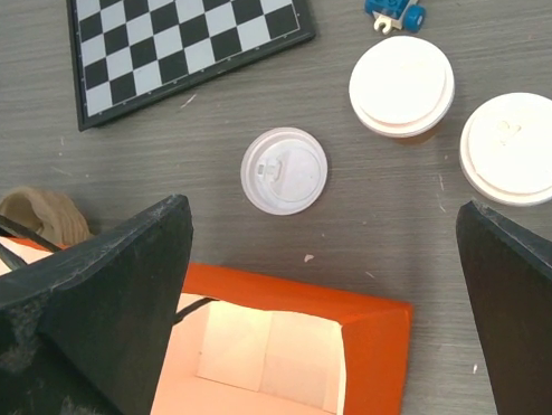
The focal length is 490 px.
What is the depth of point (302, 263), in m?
0.494
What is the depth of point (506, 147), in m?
0.370
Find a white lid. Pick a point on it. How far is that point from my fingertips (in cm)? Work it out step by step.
Where the fingertips would meet: at (322, 211), depth ≈ 14.9 cm
White lid: at (284, 169), depth ≈ 51.7 cm
Forward = object depth - fingertip depth = 51.7 - 14.9 = 36.8 cm
Right of the fingertips ≈ -4.9 cm
Down from the fingertips ≈ 0.0 cm
Distance = √(forward² + right² + down²) = √(36.8² + (-4.9)² + 0.0²) = 37.1 cm
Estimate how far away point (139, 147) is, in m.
0.586
